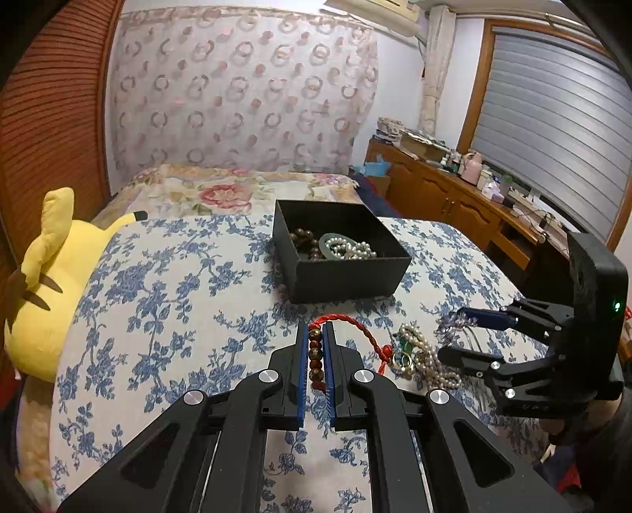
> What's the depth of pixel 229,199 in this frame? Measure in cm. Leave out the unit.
101.6
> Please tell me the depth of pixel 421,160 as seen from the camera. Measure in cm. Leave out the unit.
160.8
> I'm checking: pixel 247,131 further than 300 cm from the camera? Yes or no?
no
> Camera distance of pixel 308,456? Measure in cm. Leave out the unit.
13.2
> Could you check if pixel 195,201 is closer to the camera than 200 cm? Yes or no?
yes
